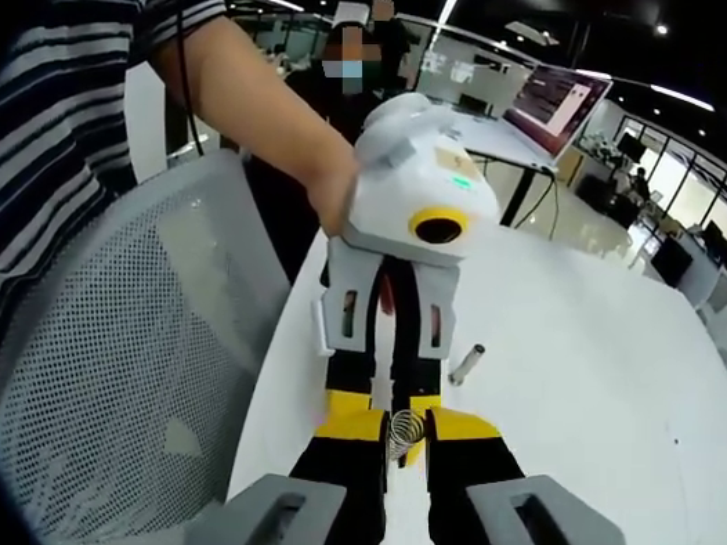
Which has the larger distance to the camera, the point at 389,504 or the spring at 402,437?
the point at 389,504
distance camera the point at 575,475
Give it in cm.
18.6 cm
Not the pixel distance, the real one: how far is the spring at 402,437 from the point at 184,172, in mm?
233 mm
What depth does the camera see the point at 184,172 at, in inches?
7.5 in
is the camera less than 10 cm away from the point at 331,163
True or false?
false
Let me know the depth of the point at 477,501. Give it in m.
0.045 m
